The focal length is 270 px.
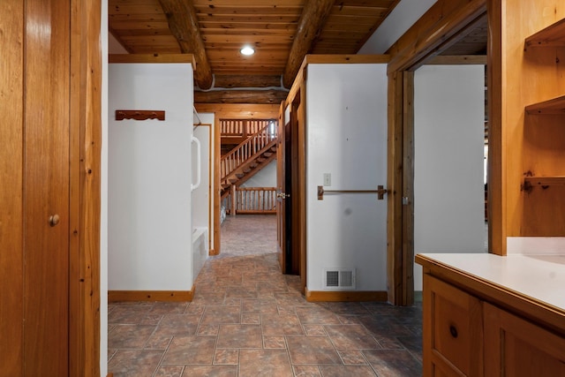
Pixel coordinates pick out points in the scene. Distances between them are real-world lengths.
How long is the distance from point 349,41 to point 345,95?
3.79 feet

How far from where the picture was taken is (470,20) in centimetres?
168

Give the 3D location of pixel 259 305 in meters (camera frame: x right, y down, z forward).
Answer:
(-0.22, 1.08, 2.54)

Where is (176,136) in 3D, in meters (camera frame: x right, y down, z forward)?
(-1.01, -0.50, 2.60)

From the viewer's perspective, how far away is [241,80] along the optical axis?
4414mm

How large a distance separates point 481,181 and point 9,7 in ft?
11.1

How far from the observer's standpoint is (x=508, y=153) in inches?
51.4

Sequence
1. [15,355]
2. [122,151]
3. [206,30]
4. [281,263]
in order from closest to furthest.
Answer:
1. [15,355]
2. [122,151]
3. [206,30]
4. [281,263]

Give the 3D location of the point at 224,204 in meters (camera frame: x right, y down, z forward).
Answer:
(-2.26, 0.62, 10.66)

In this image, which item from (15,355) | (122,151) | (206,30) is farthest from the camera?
(206,30)

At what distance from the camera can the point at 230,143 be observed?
10867 millimetres

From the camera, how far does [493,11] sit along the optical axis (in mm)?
1361

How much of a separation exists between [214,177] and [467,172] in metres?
3.31

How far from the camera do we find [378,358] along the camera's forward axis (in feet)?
5.78

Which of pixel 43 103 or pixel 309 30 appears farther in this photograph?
pixel 309 30

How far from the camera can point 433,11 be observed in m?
2.04

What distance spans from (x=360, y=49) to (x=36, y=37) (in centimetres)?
326

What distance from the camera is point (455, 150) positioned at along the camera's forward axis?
8.57 ft

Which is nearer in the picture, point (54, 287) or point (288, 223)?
point (54, 287)

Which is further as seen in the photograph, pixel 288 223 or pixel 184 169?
pixel 288 223

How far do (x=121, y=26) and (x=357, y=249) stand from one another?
3.43m

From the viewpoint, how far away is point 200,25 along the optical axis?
295cm

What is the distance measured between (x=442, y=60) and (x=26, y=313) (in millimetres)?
3375
